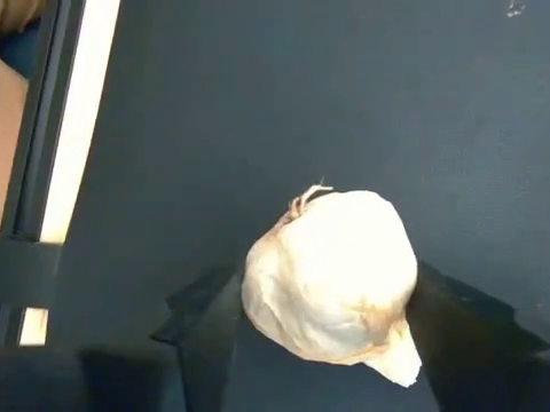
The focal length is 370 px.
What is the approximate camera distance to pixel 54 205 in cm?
15.6

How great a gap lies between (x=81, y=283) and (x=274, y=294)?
10.0cm

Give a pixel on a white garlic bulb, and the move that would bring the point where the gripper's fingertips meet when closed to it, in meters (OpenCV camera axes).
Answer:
(329,290), offset (-0.004, 0.000, -0.025)

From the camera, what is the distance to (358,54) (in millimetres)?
135

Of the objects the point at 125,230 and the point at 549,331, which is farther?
the point at 125,230

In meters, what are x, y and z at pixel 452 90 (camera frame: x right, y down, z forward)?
(0.062, -0.040, 0.128)

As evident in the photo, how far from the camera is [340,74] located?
0.136 metres

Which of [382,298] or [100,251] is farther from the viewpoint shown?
[100,251]

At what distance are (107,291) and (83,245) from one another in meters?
0.021

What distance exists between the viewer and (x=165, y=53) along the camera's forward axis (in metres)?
0.151

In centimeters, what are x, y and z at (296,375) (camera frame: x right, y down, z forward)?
(0.8, 6.1, 13.2)

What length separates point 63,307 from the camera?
15.3 centimetres

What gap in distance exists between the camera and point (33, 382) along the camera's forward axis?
0.036 metres

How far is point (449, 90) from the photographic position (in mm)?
128

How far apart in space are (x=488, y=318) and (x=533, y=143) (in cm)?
8.3

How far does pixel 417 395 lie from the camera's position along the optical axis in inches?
4.85

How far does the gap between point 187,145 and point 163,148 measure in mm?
10

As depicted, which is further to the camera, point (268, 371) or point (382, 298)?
point (268, 371)
